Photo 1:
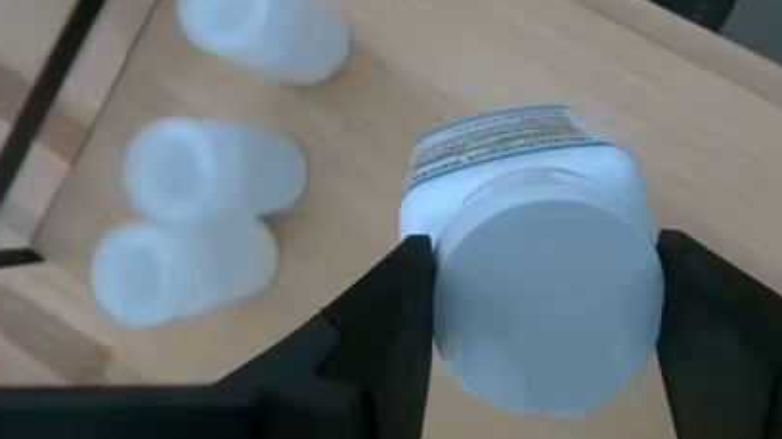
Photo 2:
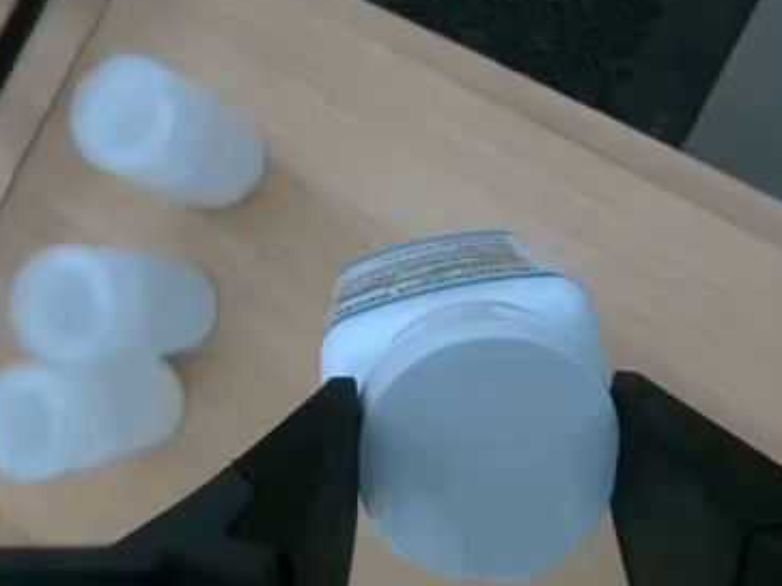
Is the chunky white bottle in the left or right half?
left

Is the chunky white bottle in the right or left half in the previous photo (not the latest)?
left

